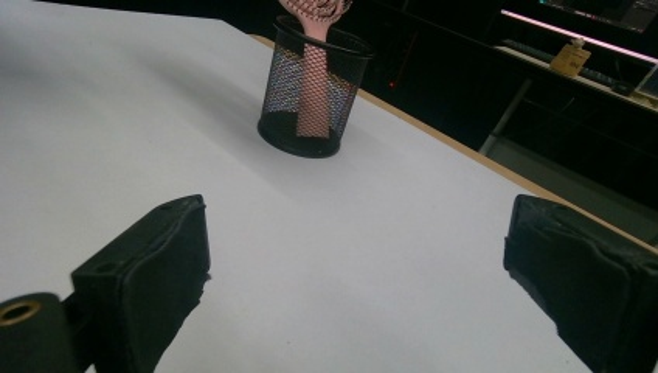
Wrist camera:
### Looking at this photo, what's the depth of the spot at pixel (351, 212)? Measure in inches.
10

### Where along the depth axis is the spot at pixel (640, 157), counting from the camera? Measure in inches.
53

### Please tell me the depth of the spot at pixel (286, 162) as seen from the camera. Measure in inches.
11

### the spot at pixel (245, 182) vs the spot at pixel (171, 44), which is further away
spot at pixel (171, 44)

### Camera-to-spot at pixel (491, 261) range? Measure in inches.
10

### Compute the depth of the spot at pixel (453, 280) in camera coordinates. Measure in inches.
9

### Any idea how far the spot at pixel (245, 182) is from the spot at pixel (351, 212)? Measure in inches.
3

